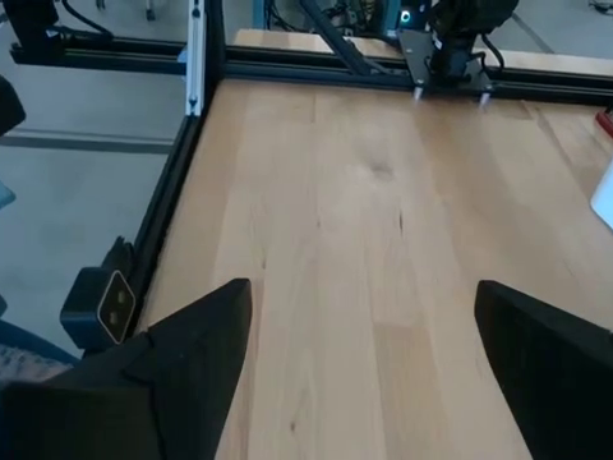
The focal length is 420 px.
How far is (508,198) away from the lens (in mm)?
473

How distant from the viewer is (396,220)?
0.438 metres

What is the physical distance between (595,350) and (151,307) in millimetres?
341

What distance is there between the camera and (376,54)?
70.7 centimetres

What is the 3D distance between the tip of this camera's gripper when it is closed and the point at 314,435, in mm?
219

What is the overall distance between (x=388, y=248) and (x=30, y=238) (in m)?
1.503

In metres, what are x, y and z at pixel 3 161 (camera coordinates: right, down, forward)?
(-1.245, -0.282, 1.760)

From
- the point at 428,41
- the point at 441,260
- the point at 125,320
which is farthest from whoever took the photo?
the point at 428,41

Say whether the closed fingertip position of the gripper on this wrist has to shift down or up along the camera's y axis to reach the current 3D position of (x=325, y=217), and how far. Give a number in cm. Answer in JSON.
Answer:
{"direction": "up", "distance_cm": 3.1}

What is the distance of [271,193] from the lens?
1.500 feet

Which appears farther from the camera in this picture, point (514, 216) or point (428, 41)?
point (428, 41)

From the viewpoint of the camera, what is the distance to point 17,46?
610 mm

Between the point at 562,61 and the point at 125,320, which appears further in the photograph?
the point at 562,61

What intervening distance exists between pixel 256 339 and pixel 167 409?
28.0 centimetres

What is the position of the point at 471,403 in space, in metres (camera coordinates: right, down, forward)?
(0.126, 0.131, 0.307)

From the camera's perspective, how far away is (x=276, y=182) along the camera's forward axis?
0.471 meters

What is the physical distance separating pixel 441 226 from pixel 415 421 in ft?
0.686

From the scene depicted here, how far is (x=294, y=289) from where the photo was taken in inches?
14.62

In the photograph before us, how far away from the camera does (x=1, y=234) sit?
1.494 metres

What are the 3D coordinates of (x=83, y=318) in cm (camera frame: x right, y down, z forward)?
(-14.6, 5.8, 28.0)

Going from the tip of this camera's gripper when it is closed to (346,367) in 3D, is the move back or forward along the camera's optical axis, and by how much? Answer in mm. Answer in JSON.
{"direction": "forward", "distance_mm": 214}

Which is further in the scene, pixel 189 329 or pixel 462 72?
pixel 462 72

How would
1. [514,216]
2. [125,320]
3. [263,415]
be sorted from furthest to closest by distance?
1. [514,216]
2. [125,320]
3. [263,415]

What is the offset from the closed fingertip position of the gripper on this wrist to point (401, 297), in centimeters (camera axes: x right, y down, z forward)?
(7.0, 4.2, 26.2)

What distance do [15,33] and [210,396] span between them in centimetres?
72.0

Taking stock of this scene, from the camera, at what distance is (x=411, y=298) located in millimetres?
370

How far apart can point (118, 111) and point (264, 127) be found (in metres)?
1.771
